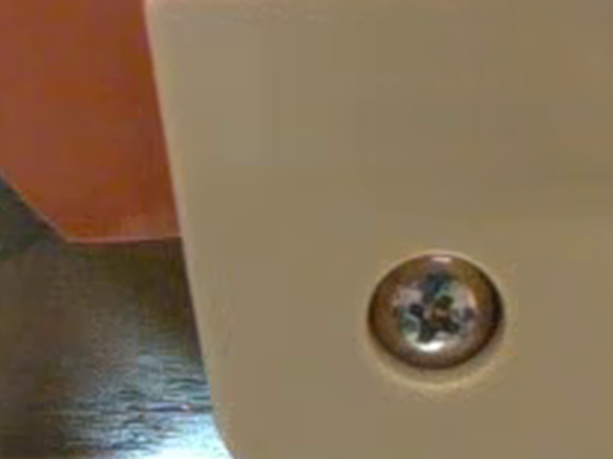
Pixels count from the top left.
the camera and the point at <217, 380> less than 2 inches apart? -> Nope
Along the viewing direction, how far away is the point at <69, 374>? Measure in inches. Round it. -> Roughly 3 inches
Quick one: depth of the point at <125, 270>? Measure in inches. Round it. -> Roughly 3 inches
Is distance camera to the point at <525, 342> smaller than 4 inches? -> Yep
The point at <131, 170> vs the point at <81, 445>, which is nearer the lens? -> The point at <131, 170>
